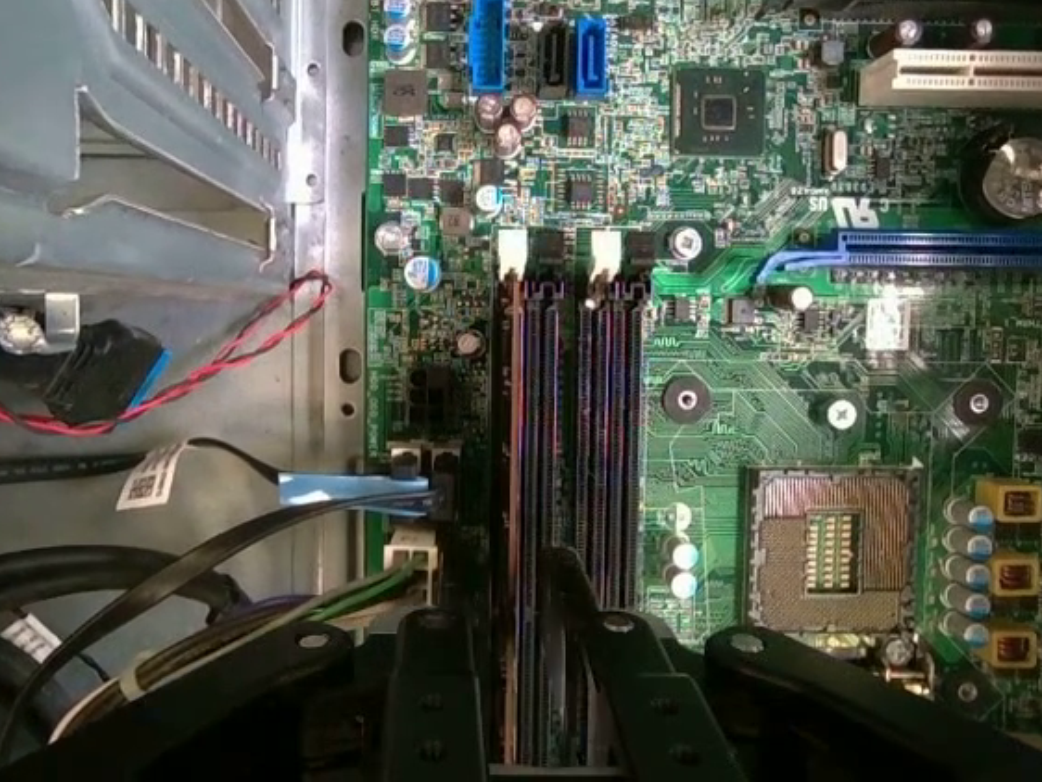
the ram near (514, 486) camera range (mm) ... 173
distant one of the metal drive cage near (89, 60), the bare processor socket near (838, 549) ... bare processor socket
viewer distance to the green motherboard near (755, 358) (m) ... 0.185
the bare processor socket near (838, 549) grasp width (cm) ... 4.2
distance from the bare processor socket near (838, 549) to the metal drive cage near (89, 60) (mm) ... 194
